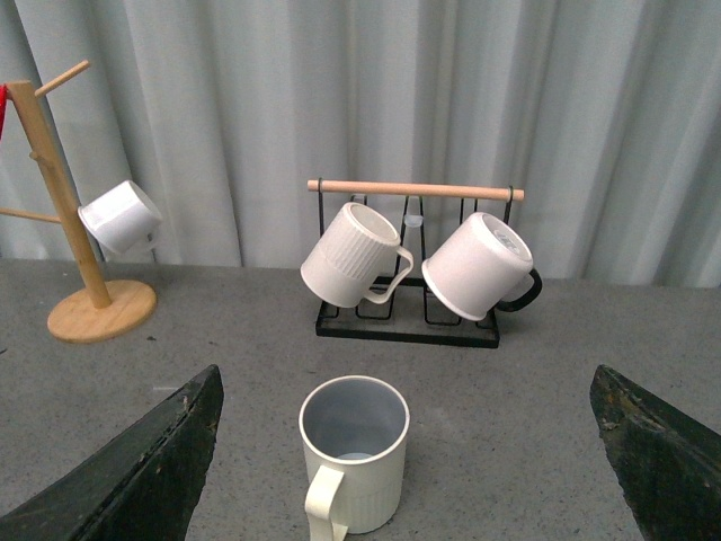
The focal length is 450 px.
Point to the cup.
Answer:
(352, 454)

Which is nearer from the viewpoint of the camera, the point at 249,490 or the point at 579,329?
the point at 249,490

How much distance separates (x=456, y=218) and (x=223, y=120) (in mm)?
340

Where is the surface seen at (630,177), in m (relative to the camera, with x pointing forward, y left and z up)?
(0.635, -0.384, 0.141)

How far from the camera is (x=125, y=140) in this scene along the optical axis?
632 mm

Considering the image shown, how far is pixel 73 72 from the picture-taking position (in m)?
0.465

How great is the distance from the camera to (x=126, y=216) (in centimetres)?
52.8

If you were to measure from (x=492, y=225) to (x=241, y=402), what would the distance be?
0.326 meters

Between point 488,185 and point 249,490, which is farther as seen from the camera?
point 488,185

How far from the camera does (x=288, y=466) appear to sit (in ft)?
1.326

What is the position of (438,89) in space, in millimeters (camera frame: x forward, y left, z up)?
(589, -102, 245)

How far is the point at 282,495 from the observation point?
38.0cm

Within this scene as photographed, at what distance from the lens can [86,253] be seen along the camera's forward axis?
0.553 metres

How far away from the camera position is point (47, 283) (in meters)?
0.670

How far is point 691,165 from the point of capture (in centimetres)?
58.1

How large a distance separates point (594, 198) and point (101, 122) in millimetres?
682

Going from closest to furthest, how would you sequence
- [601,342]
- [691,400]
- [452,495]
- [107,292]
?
[452,495]
[691,400]
[601,342]
[107,292]

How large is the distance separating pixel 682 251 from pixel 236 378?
66.1 centimetres
